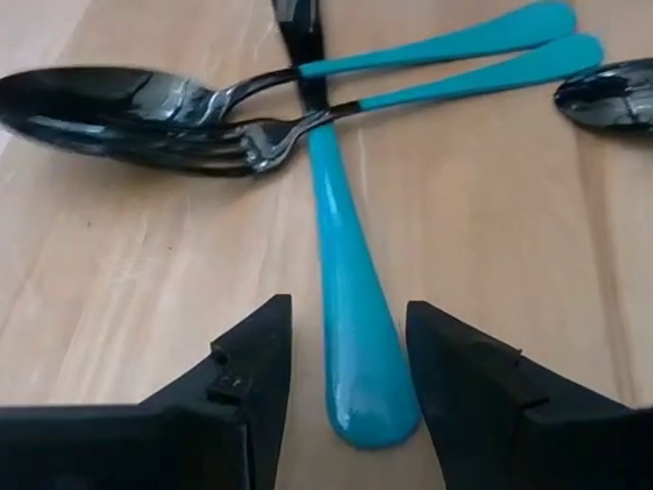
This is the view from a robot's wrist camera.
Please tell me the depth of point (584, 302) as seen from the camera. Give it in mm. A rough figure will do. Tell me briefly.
Maybe 119 mm.
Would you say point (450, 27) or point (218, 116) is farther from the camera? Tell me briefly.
Point (450, 27), I'd say.
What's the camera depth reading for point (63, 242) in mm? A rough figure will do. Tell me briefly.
Maybe 125 mm.
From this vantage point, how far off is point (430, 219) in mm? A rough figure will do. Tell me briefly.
Close to 131 mm.
